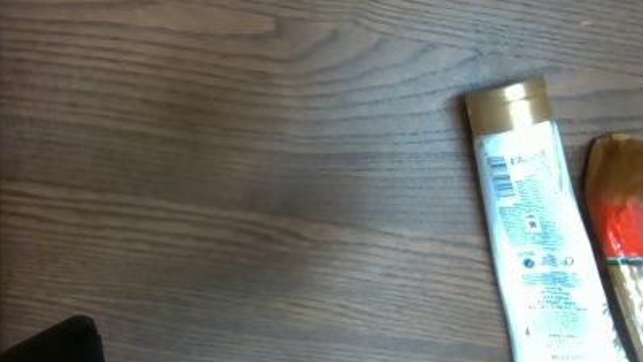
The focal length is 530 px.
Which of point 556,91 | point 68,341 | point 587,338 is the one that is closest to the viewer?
point 68,341

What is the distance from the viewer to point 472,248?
0.339m

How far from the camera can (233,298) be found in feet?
1.131

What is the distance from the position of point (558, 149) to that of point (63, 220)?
0.307 m

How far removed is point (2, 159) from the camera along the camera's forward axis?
338mm

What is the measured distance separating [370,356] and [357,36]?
8.16 inches

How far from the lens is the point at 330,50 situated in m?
0.328

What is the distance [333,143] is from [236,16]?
98mm

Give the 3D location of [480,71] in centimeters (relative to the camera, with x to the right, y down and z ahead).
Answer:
(10.3, -7.0, 32.7)

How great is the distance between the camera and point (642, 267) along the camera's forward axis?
0.294m

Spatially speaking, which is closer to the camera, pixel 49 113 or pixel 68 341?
pixel 68 341

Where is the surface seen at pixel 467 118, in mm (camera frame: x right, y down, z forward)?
(95, -40, 332)

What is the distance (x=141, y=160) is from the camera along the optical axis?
0.337 m

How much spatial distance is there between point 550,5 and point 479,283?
18.7 cm

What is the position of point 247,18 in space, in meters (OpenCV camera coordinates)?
(-0.045, -0.101, 0.327)

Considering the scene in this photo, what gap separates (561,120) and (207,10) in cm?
23.6

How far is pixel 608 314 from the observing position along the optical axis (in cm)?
30.5

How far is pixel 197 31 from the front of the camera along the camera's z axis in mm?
328

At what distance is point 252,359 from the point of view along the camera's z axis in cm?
34.9

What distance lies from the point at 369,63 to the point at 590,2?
0.151 metres

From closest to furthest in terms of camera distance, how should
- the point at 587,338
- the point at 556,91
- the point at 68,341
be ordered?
the point at 68,341 < the point at 587,338 < the point at 556,91

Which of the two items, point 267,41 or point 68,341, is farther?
point 267,41
